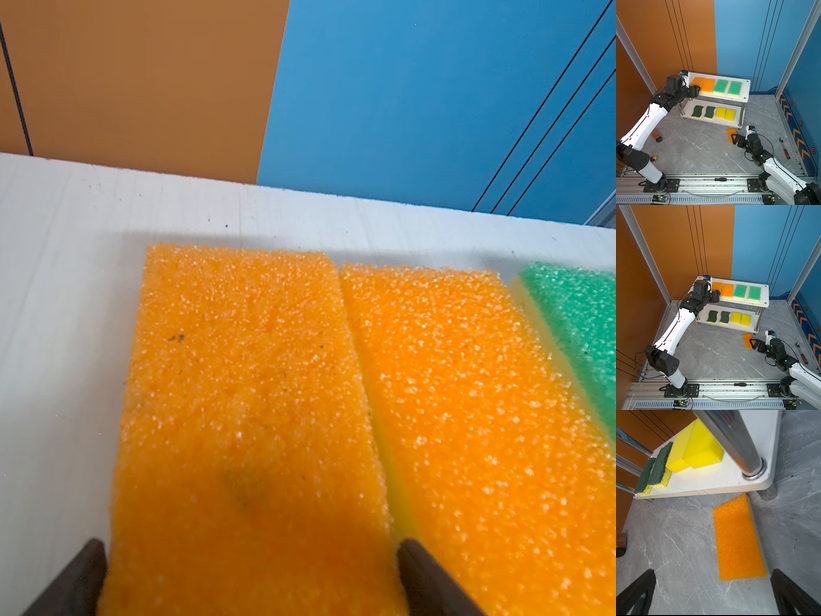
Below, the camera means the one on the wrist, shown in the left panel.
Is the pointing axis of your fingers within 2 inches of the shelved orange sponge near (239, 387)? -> Yes
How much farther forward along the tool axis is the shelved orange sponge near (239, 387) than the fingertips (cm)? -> 3
